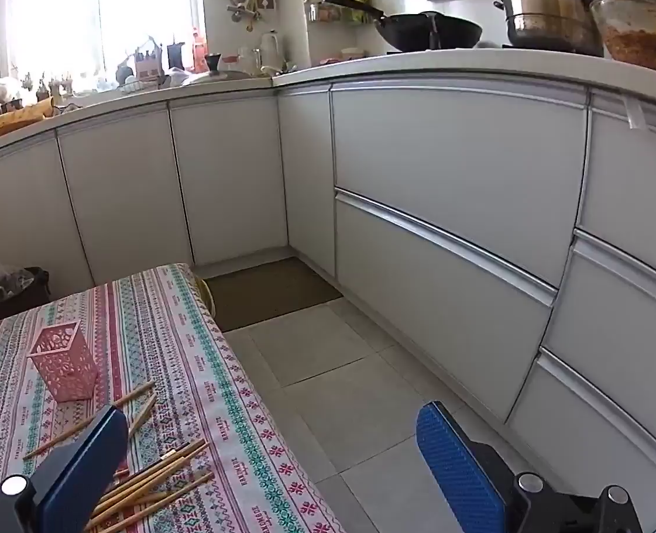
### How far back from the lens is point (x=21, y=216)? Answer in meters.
0.919

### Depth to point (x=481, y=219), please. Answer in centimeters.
64.6

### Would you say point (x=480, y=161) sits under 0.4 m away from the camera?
No.

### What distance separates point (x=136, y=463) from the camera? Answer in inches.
13.5

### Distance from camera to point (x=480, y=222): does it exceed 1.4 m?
No.

